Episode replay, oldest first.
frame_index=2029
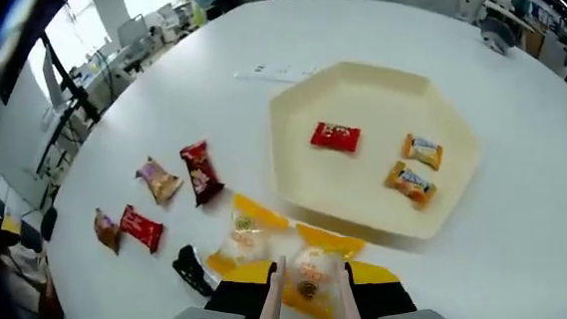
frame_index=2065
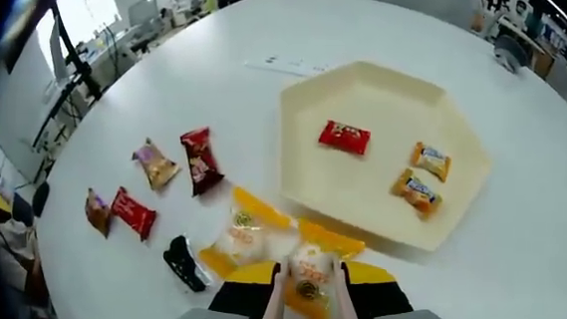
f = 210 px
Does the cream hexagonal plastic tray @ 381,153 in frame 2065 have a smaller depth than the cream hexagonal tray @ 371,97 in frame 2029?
Yep

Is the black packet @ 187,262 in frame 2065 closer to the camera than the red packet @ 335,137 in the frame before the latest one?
Yep

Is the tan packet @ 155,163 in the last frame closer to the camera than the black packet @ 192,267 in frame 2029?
Nope

